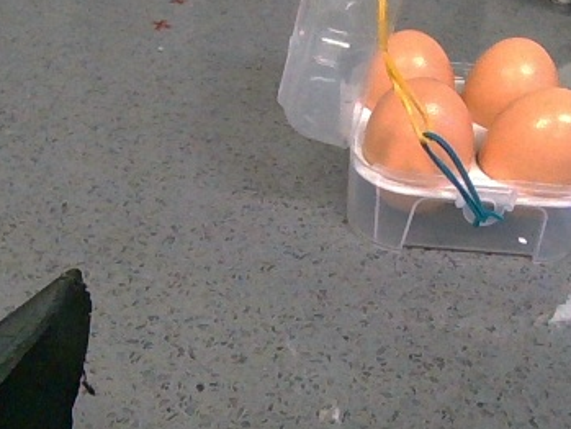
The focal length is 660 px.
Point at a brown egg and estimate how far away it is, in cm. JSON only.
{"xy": [544, 139], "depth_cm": 23.5}
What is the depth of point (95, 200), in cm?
27.5
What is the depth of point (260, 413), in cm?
19.3
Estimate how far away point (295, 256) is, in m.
0.251
